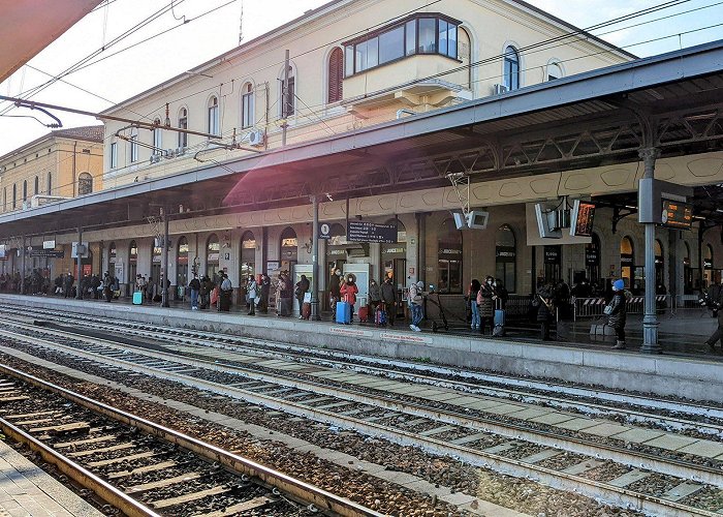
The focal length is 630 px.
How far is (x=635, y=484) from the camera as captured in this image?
6199 mm

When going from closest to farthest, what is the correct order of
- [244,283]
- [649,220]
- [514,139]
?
[649,220], [514,139], [244,283]

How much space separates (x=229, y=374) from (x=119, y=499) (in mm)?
7436

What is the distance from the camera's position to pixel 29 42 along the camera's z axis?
22.8ft

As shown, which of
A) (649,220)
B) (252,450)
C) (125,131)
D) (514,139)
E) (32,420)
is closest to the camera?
(252,450)

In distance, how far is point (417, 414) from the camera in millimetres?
9242

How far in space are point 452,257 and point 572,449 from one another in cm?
1837

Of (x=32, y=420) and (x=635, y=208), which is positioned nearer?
(x=32, y=420)

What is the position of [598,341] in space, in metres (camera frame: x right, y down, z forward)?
(5.90, 2.07, 15.78)

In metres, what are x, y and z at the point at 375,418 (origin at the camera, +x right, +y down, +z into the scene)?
(0.20, 2.26, 8.98)

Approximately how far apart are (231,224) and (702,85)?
21797 mm

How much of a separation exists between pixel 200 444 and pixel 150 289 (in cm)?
2949

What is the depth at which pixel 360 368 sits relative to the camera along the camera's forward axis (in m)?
13.8

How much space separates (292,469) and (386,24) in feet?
70.8

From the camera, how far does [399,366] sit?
1452 cm

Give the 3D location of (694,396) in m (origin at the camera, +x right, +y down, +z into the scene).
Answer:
(5.65, 2.34, 10.75)

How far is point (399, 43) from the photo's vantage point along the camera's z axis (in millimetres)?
24062

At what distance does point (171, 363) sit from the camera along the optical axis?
46.8 feet

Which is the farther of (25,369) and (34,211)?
(34,211)

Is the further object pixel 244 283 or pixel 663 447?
pixel 244 283

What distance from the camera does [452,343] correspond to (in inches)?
608

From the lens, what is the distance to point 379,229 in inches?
819

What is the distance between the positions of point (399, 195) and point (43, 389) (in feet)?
44.1
